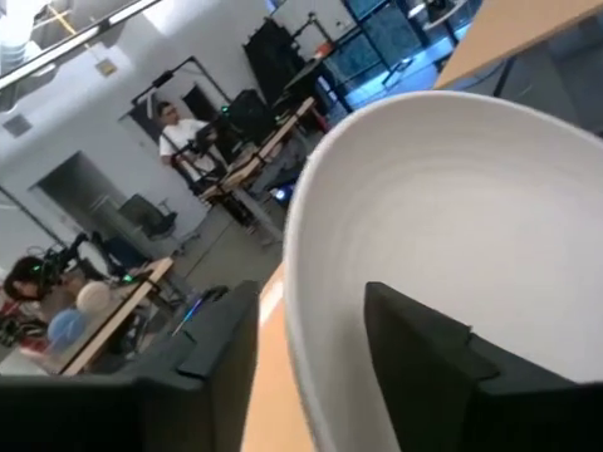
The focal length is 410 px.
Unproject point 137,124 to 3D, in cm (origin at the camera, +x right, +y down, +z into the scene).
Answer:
(-215.7, -132.7, 521.4)

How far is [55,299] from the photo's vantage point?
8.211 feet

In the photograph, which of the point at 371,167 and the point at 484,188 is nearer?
the point at 371,167

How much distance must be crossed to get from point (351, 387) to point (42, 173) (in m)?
5.74

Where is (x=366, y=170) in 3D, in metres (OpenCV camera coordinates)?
(0.021, -0.018, 0.136)

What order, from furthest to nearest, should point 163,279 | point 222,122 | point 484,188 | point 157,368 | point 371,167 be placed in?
point 222,122, point 163,279, point 484,188, point 371,167, point 157,368

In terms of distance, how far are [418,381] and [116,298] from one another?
246.3cm

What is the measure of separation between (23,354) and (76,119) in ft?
12.04

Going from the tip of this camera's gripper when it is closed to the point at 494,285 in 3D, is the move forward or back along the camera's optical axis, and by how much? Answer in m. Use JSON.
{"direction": "forward", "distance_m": 0.032}

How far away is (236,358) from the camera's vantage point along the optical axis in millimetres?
72

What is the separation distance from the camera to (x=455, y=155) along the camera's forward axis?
157 mm

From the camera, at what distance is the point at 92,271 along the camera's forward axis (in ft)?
8.63

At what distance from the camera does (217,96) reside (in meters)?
4.39

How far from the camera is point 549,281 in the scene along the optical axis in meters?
0.15

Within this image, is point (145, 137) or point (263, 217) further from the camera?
point (145, 137)

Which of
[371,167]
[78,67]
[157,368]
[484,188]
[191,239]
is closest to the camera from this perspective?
[157,368]

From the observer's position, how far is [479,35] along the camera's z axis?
7.263ft

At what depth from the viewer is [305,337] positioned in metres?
0.09

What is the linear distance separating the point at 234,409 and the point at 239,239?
4.89 m

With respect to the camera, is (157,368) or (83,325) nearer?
(157,368)

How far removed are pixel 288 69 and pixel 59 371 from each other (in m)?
3.48

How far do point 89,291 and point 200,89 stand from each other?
286.2 cm

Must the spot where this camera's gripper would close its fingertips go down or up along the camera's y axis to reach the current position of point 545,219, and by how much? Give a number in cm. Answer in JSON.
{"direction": "up", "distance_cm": 2.3}

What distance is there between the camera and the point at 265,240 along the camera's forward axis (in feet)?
14.01

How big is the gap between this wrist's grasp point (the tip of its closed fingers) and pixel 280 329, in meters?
0.97

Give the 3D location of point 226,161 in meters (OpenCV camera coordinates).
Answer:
(-0.675, -0.578, 3.618)

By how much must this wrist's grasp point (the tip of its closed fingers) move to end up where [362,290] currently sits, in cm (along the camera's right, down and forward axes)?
(1.4, -0.1, 1.0)
